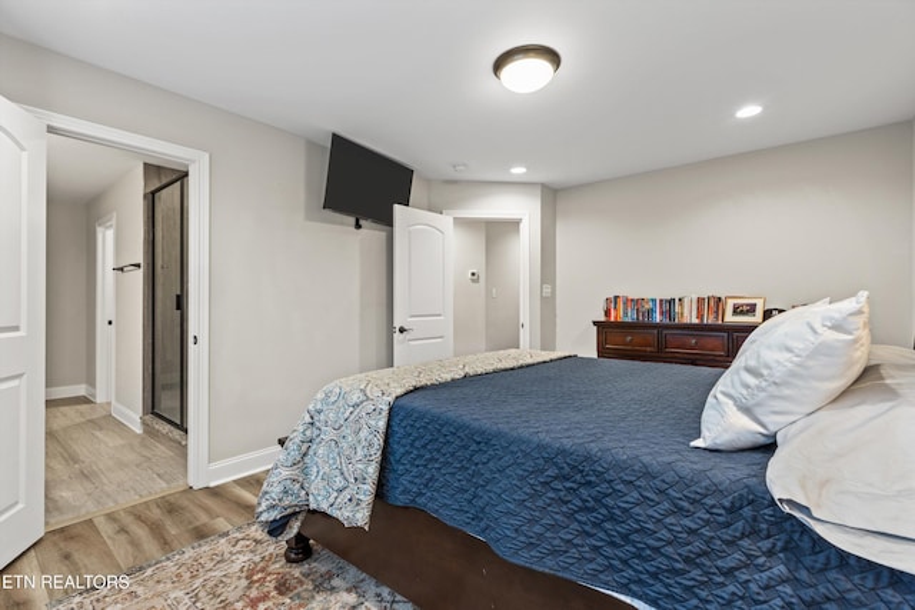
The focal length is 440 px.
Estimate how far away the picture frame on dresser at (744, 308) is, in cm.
353.3
